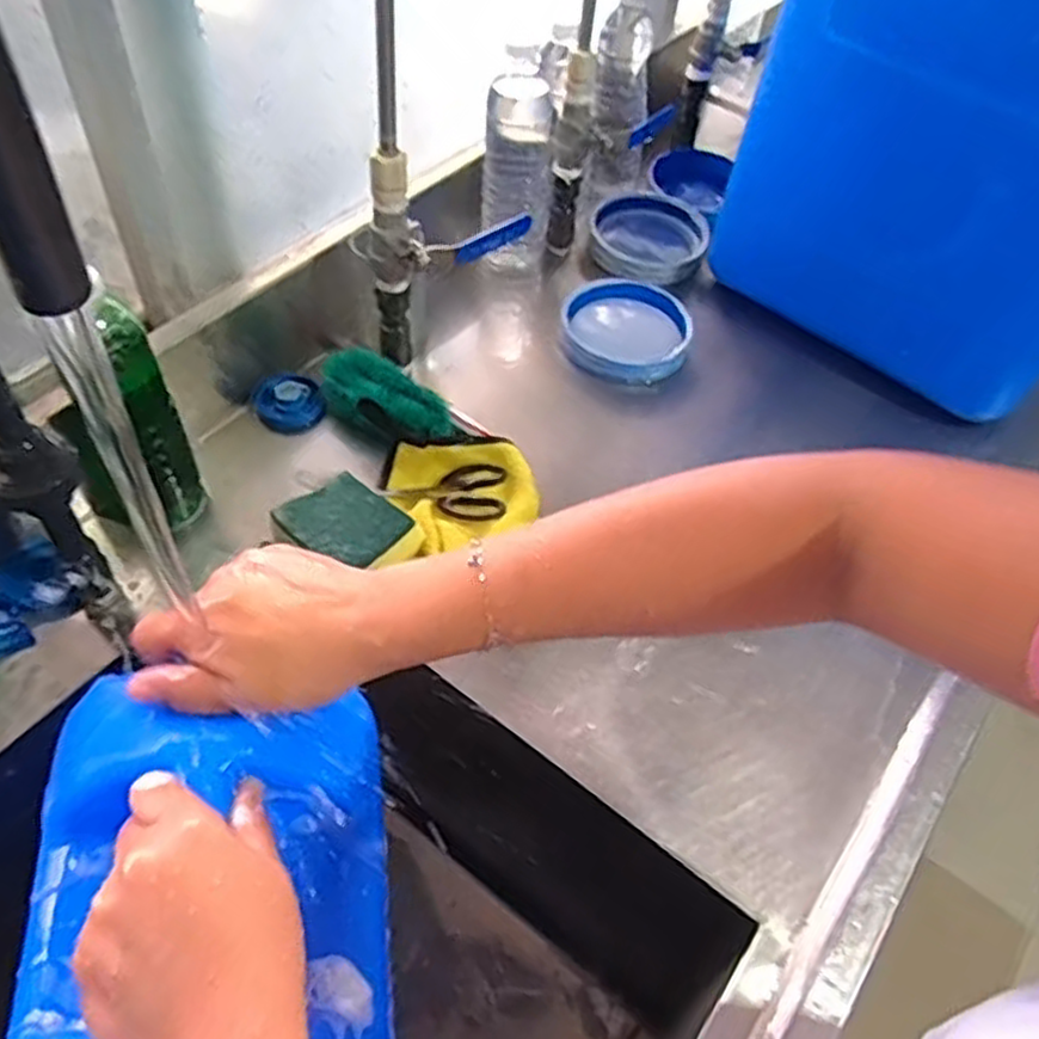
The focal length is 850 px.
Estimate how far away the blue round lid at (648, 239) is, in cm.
88.9
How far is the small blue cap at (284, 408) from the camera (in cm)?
72.4
